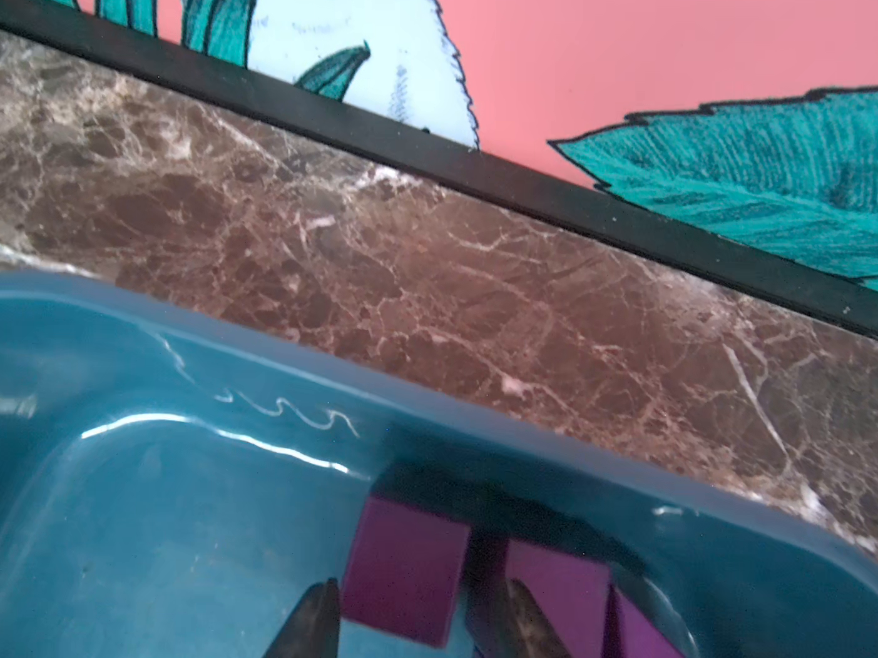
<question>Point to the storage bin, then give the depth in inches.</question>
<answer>74,500, 5.1 in</answer>
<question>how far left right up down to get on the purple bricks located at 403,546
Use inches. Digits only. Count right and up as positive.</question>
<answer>[-0.1, +0.0]</answer>
